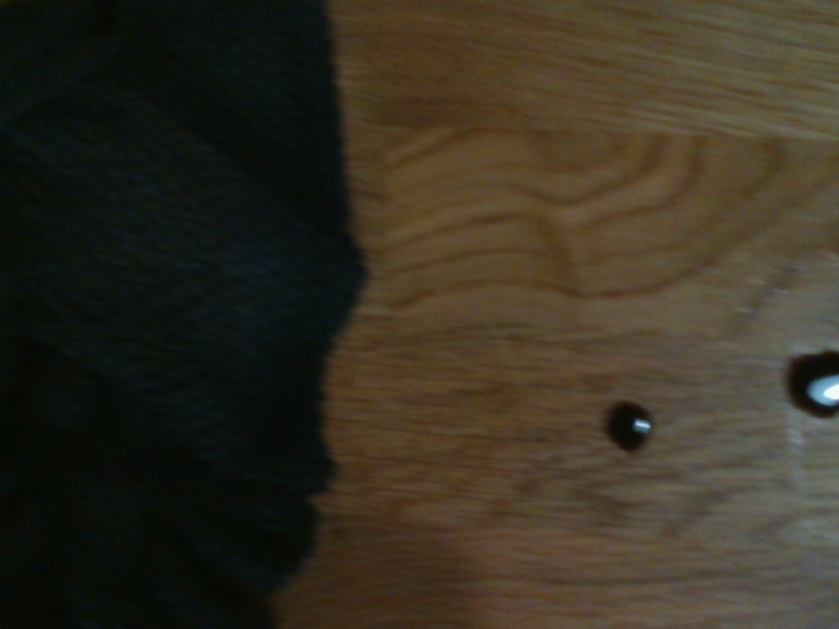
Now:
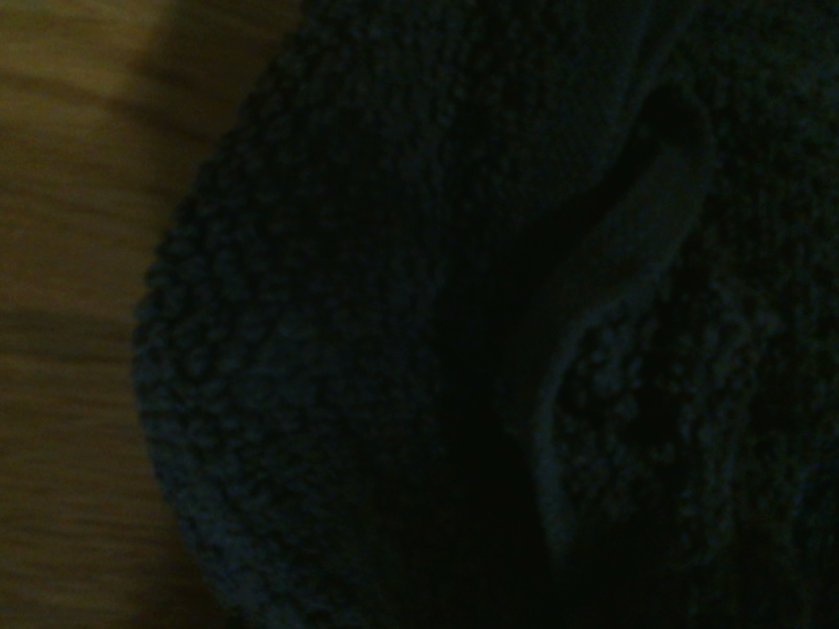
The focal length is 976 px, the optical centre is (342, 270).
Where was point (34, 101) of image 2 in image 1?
out of view
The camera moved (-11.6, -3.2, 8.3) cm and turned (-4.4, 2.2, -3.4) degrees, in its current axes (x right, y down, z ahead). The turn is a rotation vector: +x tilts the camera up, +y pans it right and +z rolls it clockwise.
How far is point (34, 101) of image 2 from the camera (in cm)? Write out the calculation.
Same point in image 1: out of view, so can't triangulate
Estimated depth ≈ 14.5 cm
